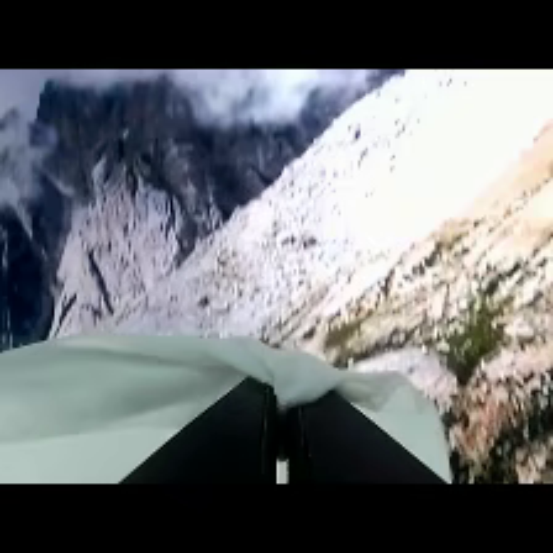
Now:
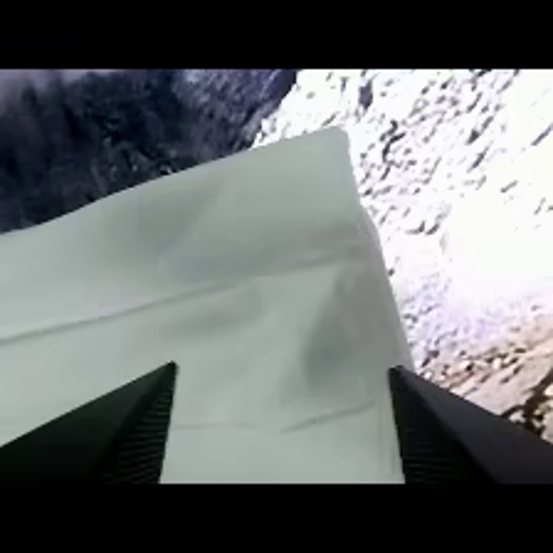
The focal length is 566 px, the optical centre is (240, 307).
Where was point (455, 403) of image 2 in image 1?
on the gripper
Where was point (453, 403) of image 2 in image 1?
on the gripper
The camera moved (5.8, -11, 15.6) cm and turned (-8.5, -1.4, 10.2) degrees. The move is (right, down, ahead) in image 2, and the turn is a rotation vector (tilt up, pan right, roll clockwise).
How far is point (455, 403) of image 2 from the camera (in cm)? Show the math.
Same point in image 1: it moves with the camera, so can't triangulate
Estimated depth ≈ 14.5 cm
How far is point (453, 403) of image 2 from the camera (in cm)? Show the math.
Same point in image 1: it moves with the camera, so can't triangulate
Estimated depth ≈ 14.5 cm
